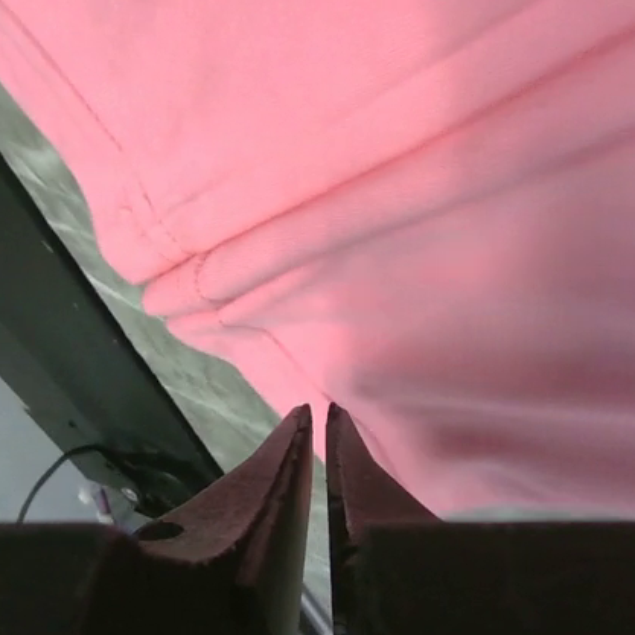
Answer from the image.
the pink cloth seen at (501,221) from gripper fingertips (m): 0.07
